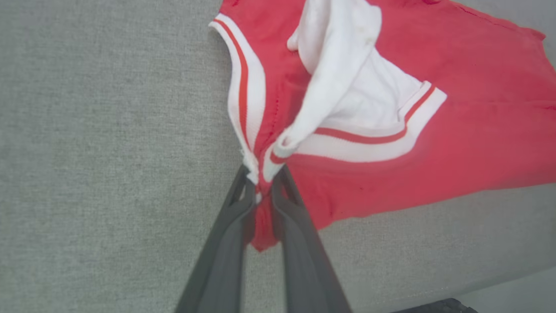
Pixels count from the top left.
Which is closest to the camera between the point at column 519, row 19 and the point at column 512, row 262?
Between the point at column 519, row 19 and the point at column 512, row 262, the one that comes first in depth is the point at column 512, row 262.
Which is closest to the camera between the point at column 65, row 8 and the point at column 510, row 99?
Between the point at column 65, row 8 and the point at column 510, row 99, the one that comes first in depth is the point at column 65, row 8.
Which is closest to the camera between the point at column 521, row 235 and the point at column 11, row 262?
Between the point at column 521, row 235 and the point at column 11, row 262, the one that comes first in depth is the point at column 11, row 262.
